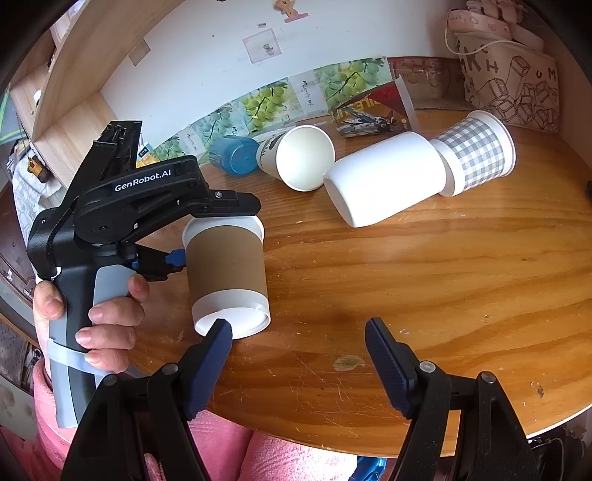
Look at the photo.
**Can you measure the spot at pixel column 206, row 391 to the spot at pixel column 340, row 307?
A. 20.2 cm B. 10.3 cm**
B

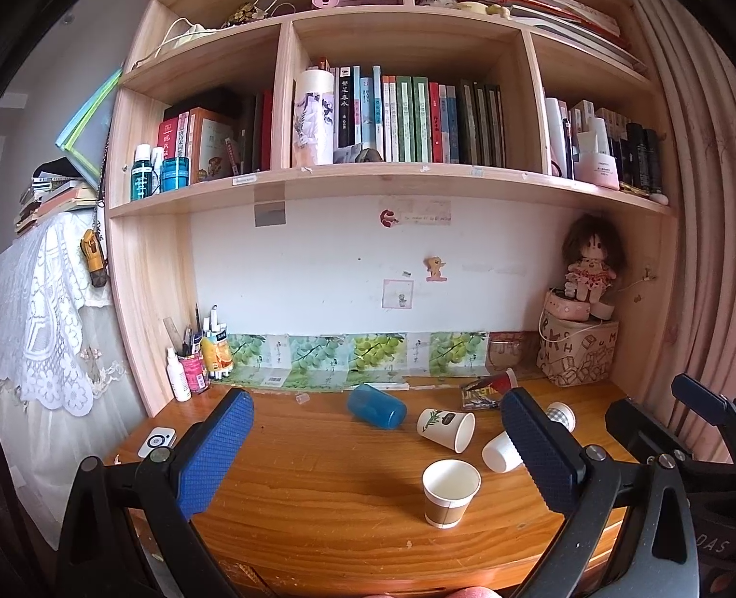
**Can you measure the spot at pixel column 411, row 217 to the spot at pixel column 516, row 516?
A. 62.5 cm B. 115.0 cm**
A

